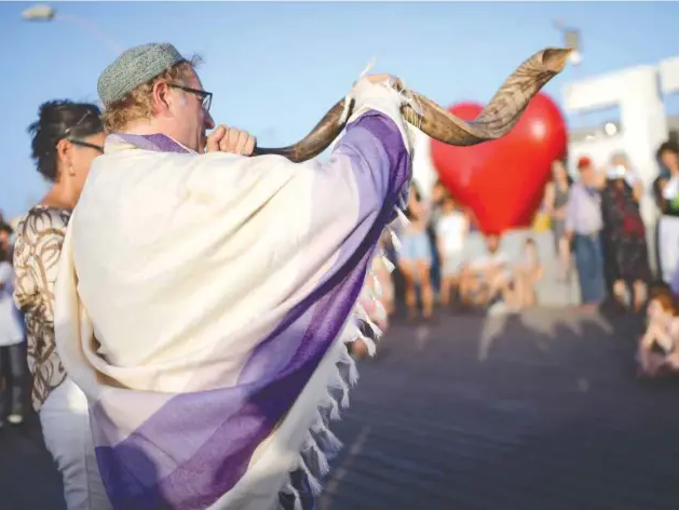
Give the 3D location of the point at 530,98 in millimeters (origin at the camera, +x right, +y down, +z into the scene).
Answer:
(547, -447, 2217)

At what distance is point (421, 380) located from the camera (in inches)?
283

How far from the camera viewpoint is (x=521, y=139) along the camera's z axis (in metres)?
16.3

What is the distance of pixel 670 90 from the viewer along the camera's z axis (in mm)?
17163

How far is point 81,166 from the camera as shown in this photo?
2.97m

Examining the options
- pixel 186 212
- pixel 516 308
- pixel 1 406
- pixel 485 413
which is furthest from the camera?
pixel 516 308

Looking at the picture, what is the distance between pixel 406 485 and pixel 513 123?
2.59m

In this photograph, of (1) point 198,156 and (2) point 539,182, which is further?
(2) point 539,182

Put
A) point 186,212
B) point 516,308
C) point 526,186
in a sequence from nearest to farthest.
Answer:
1. point 186,212
2. point 516,308
3. point 526,186

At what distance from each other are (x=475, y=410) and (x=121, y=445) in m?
4.11

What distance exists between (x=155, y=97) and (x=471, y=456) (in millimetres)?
3204

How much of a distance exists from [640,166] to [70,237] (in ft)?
60.5

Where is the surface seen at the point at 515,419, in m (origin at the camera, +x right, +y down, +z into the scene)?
(1.22, 1.14, 5.37)

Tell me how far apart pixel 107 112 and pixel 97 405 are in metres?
0.85

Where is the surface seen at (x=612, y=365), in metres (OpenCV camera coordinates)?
(2.41, 0.98, 6.83)

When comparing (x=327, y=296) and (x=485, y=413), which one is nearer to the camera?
(x=327, y=296)

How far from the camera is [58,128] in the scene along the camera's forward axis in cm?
299

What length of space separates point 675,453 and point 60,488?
374cm

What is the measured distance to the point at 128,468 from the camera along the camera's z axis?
6.71 ft

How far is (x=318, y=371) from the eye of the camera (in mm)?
2051

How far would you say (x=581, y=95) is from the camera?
67.5ft

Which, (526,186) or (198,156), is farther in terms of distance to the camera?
(526,186)

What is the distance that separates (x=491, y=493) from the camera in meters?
3.97
